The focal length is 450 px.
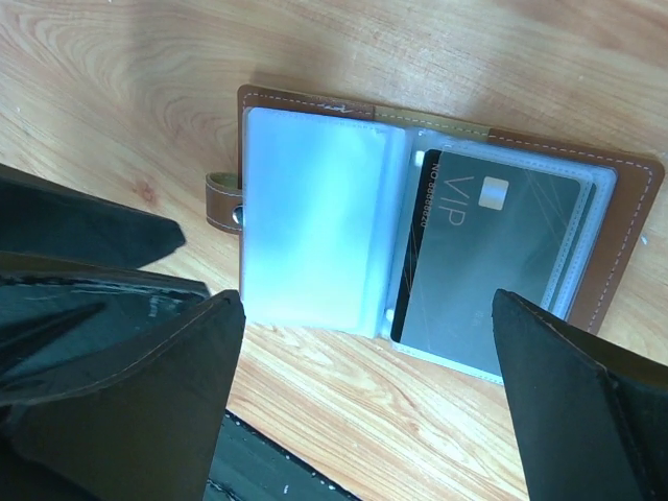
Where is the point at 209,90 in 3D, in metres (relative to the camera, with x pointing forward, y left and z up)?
(0.204, 0.055, 0.072)

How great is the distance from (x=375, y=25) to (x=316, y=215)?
74 millimetres

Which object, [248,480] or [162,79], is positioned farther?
[248,480]

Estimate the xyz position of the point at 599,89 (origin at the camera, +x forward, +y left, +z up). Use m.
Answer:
(0.138, -0.086, 0.052)

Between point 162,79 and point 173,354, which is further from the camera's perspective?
point 162,79

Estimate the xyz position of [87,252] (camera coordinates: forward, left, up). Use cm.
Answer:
(18.1, 9.6, -0.1)

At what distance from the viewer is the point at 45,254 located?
174 millimetres

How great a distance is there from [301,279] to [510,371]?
3.89 inches

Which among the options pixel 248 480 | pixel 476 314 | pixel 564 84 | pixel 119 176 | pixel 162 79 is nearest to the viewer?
pixel 564 84

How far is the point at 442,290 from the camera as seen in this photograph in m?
0.175

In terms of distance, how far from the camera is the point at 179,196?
237 mm

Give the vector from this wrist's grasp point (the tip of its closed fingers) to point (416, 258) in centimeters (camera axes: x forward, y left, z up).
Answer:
(2.6, -2.8, 1.4)

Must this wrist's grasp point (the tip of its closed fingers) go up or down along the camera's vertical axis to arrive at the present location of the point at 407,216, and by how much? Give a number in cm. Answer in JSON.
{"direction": "up", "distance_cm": 3.0}

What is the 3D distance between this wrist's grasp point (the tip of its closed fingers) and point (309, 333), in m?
0.088

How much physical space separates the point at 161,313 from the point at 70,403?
8.6cm

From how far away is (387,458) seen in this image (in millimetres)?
242

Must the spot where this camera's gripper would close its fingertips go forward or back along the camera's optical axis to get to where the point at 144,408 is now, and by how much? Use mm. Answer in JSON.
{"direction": "back", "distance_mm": 62}

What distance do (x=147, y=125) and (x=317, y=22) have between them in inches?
4.17

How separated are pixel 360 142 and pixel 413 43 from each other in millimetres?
40

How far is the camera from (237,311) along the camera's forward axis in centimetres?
14.5

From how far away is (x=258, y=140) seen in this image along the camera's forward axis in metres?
0.173

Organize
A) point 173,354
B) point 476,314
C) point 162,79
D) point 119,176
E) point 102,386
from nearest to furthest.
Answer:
1. point 102,386
2. point 173,354
3. point 476,314
4. point 162,79
5. point 119,176

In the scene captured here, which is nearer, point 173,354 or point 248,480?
point 173,354

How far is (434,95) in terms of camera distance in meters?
0.161

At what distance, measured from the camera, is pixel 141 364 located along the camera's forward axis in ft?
0.290

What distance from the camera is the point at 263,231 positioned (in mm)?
190

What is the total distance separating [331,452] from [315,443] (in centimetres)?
1.1
